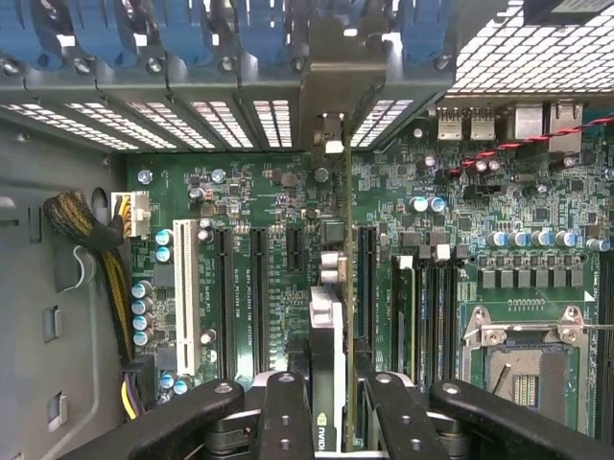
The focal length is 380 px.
the green motherboard at column 240, row 192 camera depth = 8.5 inches
camera-to-surface at column 129, row 345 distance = 8.4 inches
the surface at column 281, row 84 camera depth = 4.3 inches
range to the surface at column 363, row 197 = 8.6 inches
sensor-to-surface at column 421, row 263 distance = 8.1 inches
the surface at column 393, row 310 depth (from camera) = 8.6 inches
